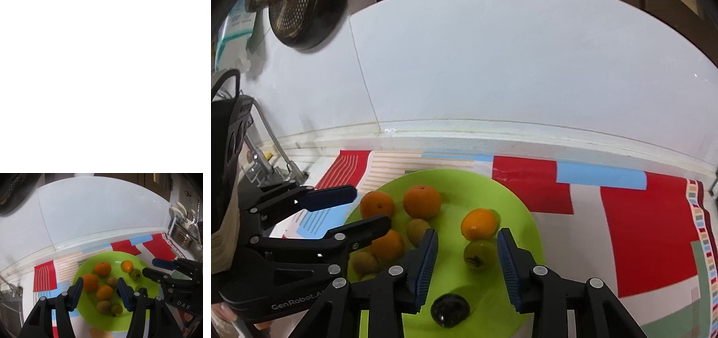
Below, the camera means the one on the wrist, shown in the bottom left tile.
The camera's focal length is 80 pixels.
Q: Kindly provide the distance between the brown round fruit at 112,282 and the small orange fruit at 105,292. [inches] Just the number.
A: 1.2
Q: How far is the small orange fruit at 105,292 from where the picture was taken? [inches] Just the number.
A: 5.8
Q: What's the distance to the green plate at 149,287 from the camera position? [inches] Just the number.
A: 6.4
Q: Looking at this photo, is the surface at 38,255 farther from the camera than the brown round fruit at 112,282?
A: yes
Q: Which one is closer to the lens, the surface at 95,241 or the surface at 111,299, in this image?
A: surface at 111,299
Q: Camera-to-big orange at 90,284 range? [inches] Just the number.
A: 6.2
Q: How far back is the surface at 157,230 relative to the surface at 108,192, as seen by the camera? [inches] Just the number.
A: 7.1
Q: Is it the case that the surface at 71,244 lies farther from the camera than the surface at 104,192?
A: yes
